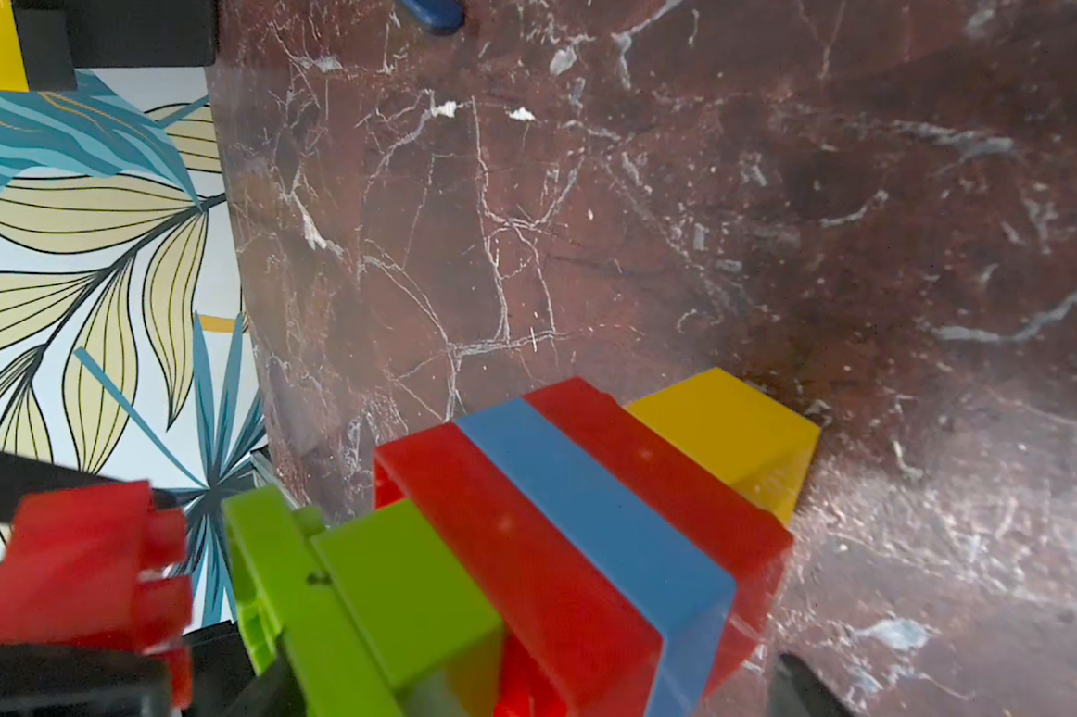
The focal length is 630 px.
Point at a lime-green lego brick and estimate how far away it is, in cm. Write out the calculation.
Location: (427, 619)
Opposite edges: (375, 657), (485, 597)
Size in pixels = sqrt((485 - 375)^2 + (657 - 597)^2) = 125 px
Real size ≈ 1.8 cm
Depth = focal length * real size / size in pixels = 630 * 1.8 / 125 = 9.1 cm
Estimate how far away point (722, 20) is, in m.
0.159
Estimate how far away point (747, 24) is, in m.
0.154
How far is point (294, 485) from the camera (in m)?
0.597
